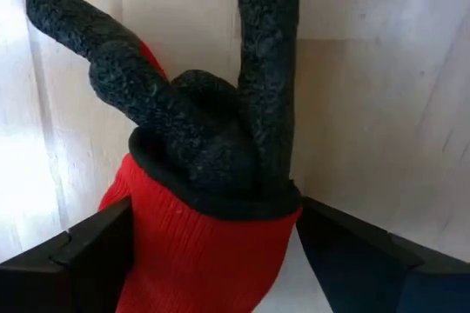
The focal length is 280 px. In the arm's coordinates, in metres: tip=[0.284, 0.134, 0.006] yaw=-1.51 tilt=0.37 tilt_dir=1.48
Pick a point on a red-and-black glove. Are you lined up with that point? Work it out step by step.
Red-and-black glove: pixel (200, 175)
Going straight down, the gripper lands at: (220, 207)
Gap right in the image ≈ 0.002 m
Gap up in the image ≈ 0.024 m
Image right, in the arm's axes = (cos(yaw), sin(yaw)) = (cos(-1.51), sin(-1.51)) = (0.061, -0.998)
Image up, in the arm's axes = (-sin(yaw), cos(yaw)) = (0.998, 0.061)
Move = gap right * image right + gap up * image up = 0.002 * (0.061, -0.998) + 0.024 * (0.998, 0.061) = (0.024, -0.001) m
Goal = tip + move = (0.284, 0.134) + (0.024, -0.001) = (0.308, 0.133) m
Distance to move = sqrt(0.024^2 + (-0.001)^2) = 0.024 m
Lined up (within 0.02 m)? 0.024 >= 0.02, so no
